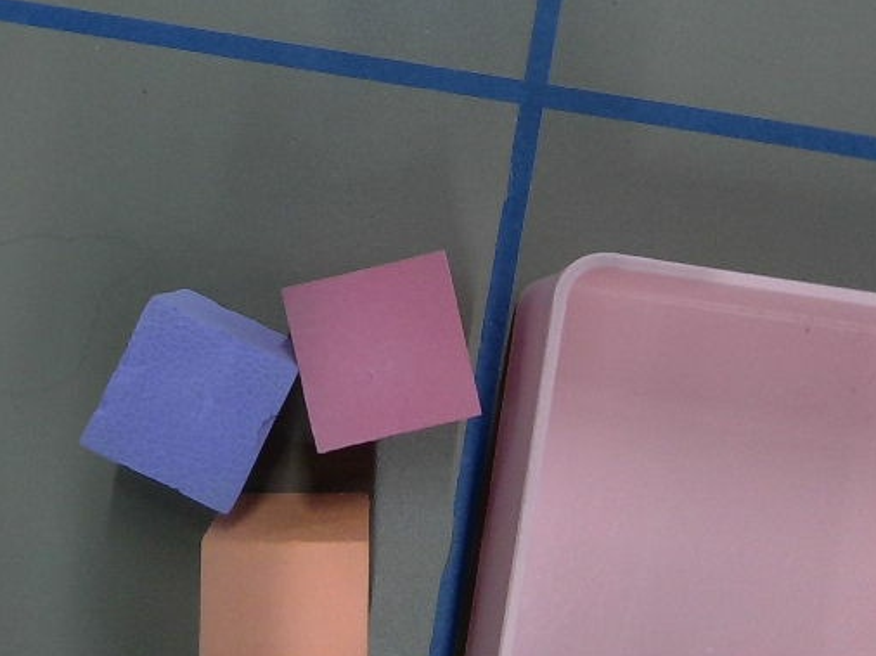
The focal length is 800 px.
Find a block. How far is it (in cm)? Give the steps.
Location: (201, 381)
Opposite edges: (122, 361), (267, 431)
Size in pixels = √((267 − 122)² + (431 − 361)²) = 161 px
True size ≈ 5.7 cm
Depth = focal length × true size ÷ size in pixels = 800 × 5.7 ÷ 161 = 28.3 cm
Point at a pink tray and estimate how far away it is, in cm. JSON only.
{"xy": [700, 502], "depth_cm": 33.8}
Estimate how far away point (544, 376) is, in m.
0.244
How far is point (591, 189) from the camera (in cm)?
33.9
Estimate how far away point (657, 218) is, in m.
0.339
